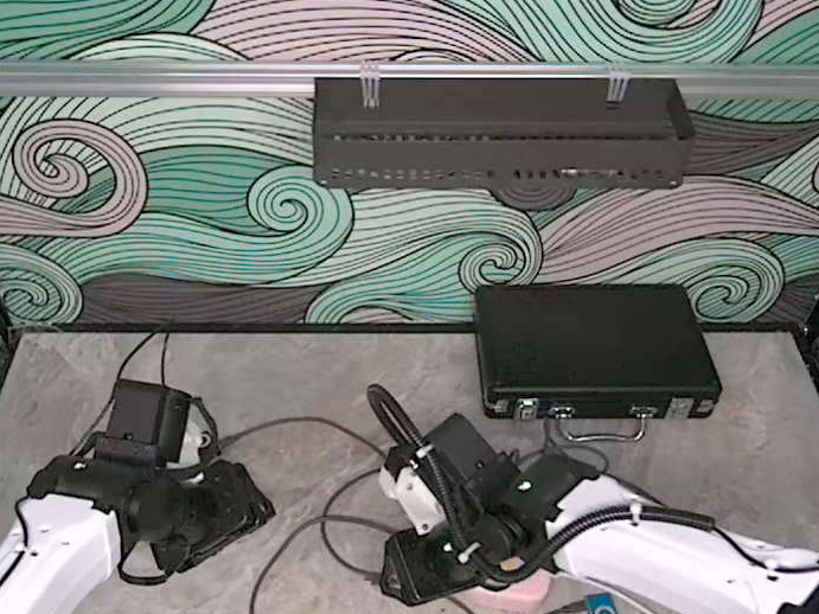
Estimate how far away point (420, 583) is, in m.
0.77
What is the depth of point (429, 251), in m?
1.19
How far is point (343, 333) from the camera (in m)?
1.23
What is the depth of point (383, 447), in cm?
110.4
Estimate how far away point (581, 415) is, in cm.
111.1
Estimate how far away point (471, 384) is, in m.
1.18
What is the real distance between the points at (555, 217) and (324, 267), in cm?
32.0
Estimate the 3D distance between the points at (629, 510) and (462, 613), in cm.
42.0
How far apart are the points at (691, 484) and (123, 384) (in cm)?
71.3
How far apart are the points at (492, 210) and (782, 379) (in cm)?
46.6
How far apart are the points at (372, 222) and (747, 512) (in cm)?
59.4
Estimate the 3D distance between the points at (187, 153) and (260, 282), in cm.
22.2
